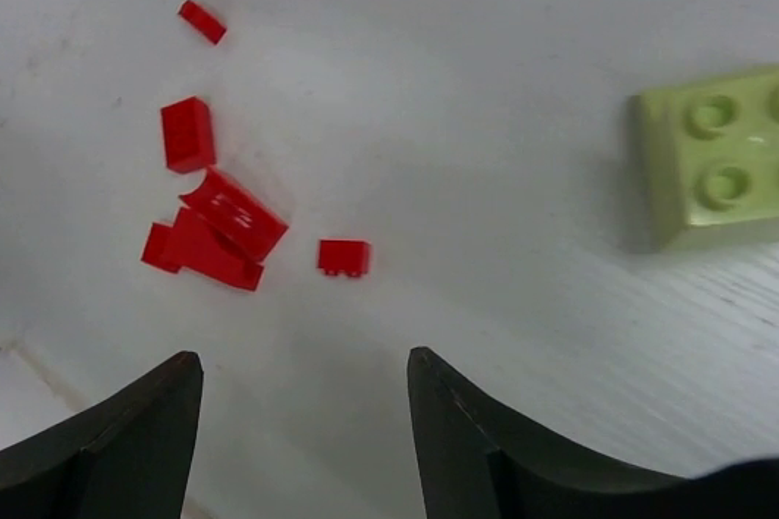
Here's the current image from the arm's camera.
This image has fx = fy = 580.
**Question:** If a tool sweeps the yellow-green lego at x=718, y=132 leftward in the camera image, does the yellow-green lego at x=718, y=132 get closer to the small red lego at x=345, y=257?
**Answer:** yes

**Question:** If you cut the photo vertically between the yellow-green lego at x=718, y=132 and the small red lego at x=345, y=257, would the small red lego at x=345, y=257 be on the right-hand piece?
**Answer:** no

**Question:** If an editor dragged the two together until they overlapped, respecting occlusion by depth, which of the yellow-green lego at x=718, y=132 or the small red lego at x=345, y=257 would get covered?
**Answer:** the small red lego

